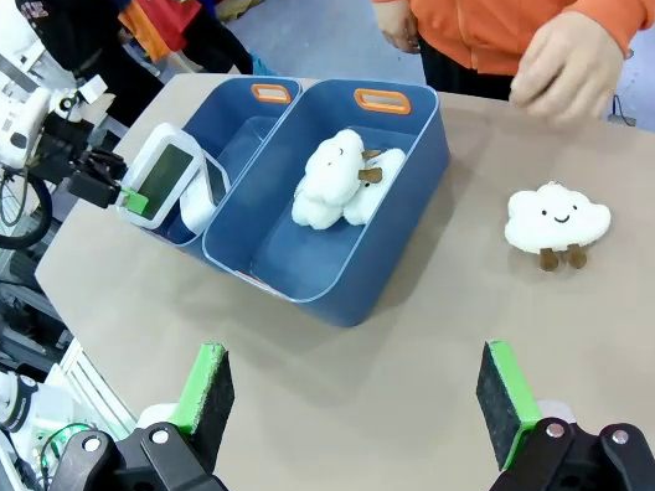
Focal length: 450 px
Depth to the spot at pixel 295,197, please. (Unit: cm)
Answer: ~54.8 cm
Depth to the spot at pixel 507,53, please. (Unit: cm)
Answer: ~59.0 cm
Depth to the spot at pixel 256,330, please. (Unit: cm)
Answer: ~53.4 cm
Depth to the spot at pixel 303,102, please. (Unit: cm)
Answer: ~56.4 cm
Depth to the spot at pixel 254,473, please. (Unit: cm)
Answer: ~44.0 cm
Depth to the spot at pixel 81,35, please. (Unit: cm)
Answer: ~149.2 cm
